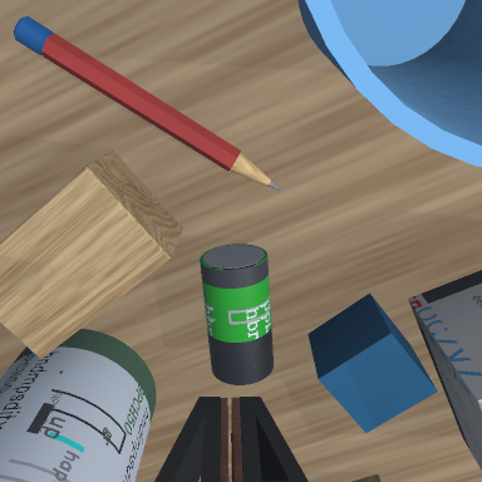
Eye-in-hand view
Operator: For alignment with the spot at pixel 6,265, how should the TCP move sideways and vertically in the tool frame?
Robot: 7.6 cm left, 1.1 cm up.
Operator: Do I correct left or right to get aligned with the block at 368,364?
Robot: Right.
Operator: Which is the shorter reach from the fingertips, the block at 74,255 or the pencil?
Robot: The block.
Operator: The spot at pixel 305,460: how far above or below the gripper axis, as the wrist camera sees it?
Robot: 10.5 cm down.
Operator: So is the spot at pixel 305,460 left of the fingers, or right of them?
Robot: Right.
